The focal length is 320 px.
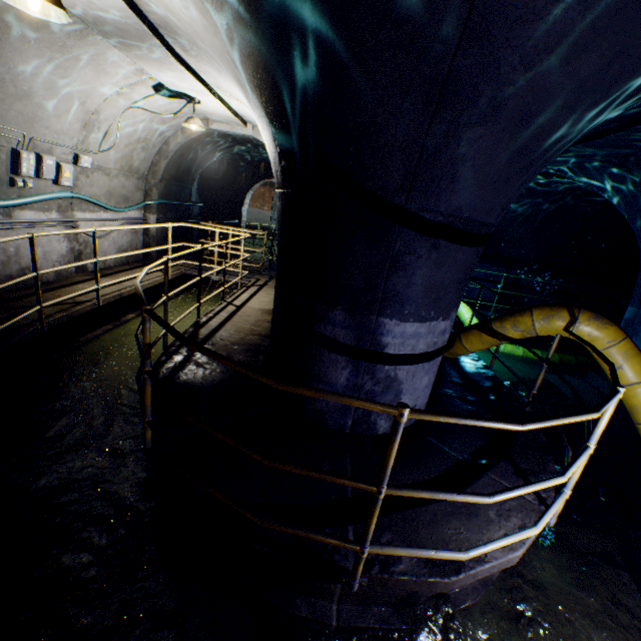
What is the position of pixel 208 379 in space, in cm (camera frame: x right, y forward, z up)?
(-134, 385, -70)

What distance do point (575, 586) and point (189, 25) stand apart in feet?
21.1

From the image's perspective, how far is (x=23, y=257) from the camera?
221 inches

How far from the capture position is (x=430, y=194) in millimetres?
2451

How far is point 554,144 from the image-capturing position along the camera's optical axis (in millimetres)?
2549

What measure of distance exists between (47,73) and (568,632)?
8.75 m

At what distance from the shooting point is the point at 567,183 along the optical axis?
26.5 ft

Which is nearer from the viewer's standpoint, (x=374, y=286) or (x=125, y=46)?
(x=374, y=286)

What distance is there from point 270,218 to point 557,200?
2370cm

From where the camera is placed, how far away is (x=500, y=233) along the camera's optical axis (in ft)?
34.4

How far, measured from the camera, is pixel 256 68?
2.53 metres

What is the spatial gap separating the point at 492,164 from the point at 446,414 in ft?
6.28

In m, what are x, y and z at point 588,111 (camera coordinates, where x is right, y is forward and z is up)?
(1.96, 2.35, 1.53)

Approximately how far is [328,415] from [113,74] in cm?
642

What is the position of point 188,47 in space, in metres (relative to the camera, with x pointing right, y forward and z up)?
(-1.66, 4.05, 3.45)

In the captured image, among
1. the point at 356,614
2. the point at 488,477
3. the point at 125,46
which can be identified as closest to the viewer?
the point at 356,614

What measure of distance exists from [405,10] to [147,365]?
9.17 feet

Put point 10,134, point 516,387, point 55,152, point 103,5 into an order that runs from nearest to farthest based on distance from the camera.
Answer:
point 103,5 < point 10,134 < point 55,152 < point 516,387

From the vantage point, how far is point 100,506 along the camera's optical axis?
3.19 m

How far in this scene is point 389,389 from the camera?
320 cm

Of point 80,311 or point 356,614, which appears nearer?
point 356,614

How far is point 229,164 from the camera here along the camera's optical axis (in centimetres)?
1422

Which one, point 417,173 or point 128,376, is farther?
point 128,376
